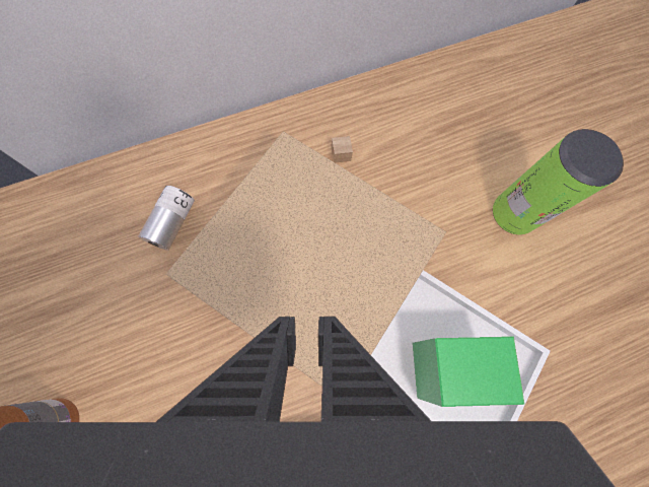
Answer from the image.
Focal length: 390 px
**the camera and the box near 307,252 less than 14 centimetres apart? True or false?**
false

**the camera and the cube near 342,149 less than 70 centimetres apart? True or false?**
true

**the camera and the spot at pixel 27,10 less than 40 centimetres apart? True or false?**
false

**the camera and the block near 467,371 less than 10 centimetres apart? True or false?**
false

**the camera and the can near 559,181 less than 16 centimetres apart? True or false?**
false

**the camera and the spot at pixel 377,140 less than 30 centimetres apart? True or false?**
false

